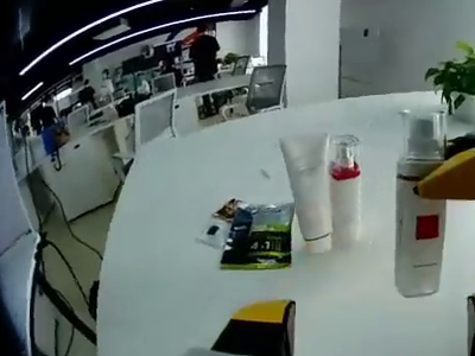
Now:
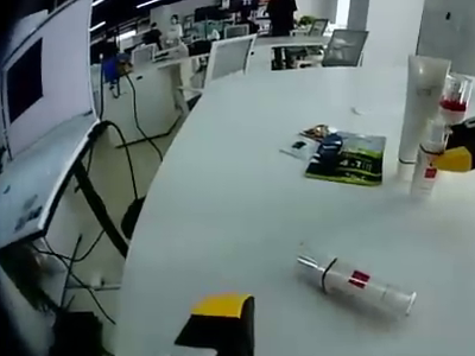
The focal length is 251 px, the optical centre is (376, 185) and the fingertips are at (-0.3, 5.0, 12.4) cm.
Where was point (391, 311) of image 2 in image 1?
out of view
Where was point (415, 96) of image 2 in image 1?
[297, 178]
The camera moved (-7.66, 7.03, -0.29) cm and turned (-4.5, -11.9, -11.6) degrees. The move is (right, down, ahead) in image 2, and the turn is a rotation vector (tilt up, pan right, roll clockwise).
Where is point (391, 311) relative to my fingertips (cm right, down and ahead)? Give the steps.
In image 1: out of view, so can't triangulate
Depth: about 20.0 cm
Right of the camera: about 1.3 cm
Down from the camera: about 11.1 cm
From the fingertips = (right, down, depth) - fingertips = (1.3, 11.1, 20.0) - (-0.3, 5.0, 12.4) = (1.6, 6.1, 7.6) cm
Would closing now pinch that exact spot? no
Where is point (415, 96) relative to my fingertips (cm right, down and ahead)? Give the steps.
In image 1: (297, 178)
Lens distortion: too large to triangulate
Depth: about 30.7 cm
Right of the camera: about 5.0 cm
Down from the camera: about -11.4 cm
From the fingertips = (right, down, depth) - fingertips = (5.0, -11.4, 30.7) - (-0.3, 5.0, 12.4) = (5.3, -16.4, 18.3) cm
Would closing now pinch that exact spot? no
